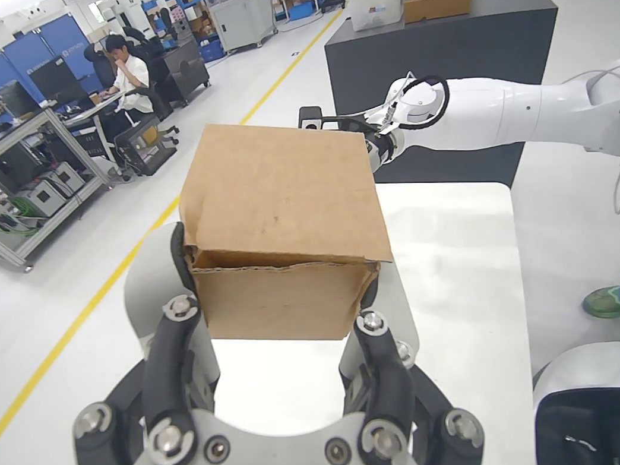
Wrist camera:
<question>Is the carton nearer to the camera than the dark cabinet, or the other way round?</question>
<answer>The closer one is the carton.</answer>
<question>What is the longest dimension of the carton? In inches, please.</question>
<answer>It comes to about 3.9 inches.</answer>
<question>Is the breadth of the carton smaller than 4 inches? Write 1 for yes and 0 for no.</question>
<answer>1</answer>
